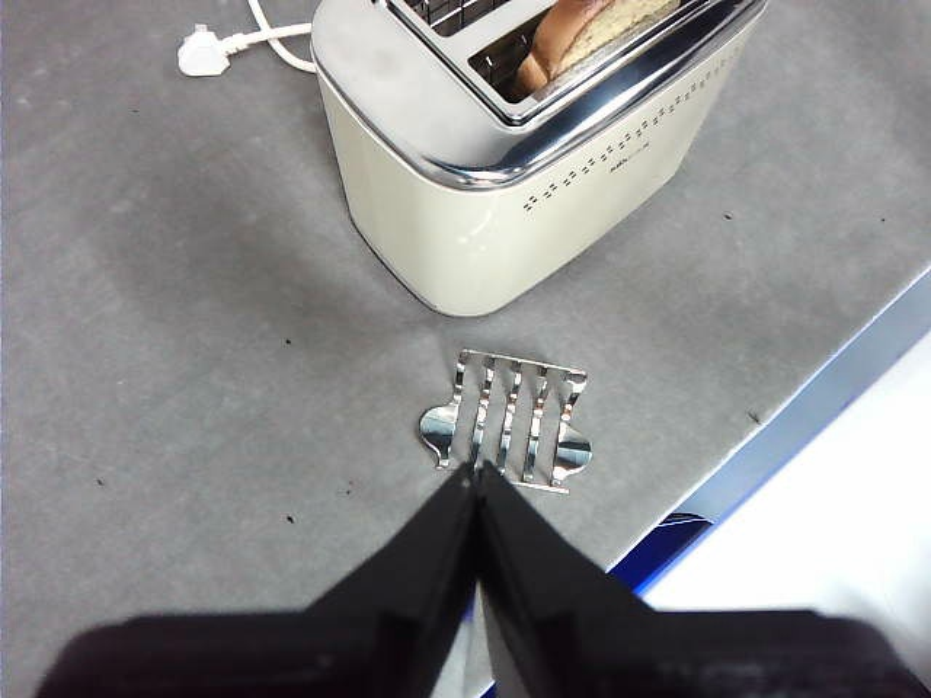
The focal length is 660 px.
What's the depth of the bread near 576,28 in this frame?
approx. 327 mm
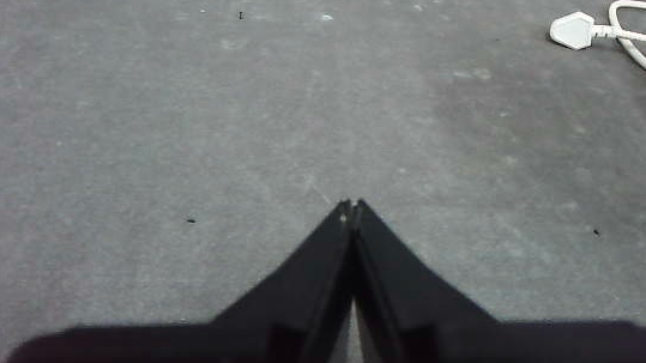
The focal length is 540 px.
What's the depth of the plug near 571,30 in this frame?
approx. 505 mm
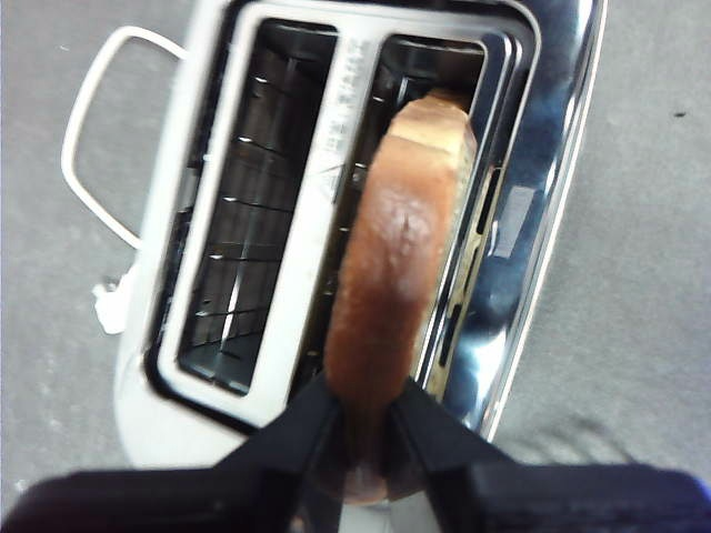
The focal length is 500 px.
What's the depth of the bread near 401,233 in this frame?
approx. 89 mm
